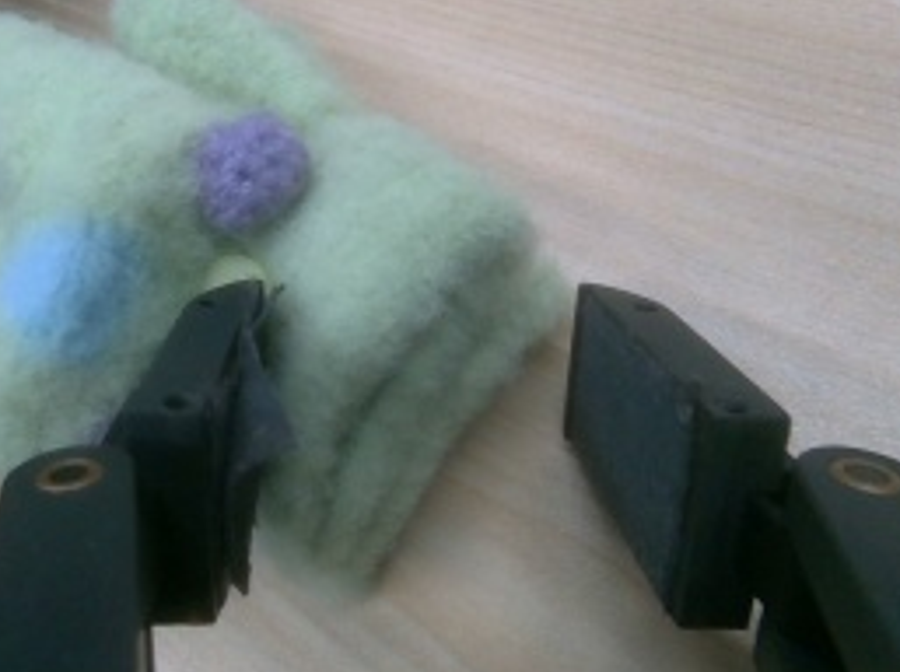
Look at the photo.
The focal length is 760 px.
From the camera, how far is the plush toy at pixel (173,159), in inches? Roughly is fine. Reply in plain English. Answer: The estimated depth of the plush toy at pixel (173,159) from the camera is 4 in.
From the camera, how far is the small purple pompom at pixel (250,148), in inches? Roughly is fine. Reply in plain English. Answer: The estimated depth of the small purple pompom at pixel (250,148) from the camera is 4 in.
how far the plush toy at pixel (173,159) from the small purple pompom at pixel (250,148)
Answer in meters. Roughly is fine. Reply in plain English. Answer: The small purple pompom at pixel (250,148) lies at a distance from the plush toy at pixel (173,159) of about 0.01 m.
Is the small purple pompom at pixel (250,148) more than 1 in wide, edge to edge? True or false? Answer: False.
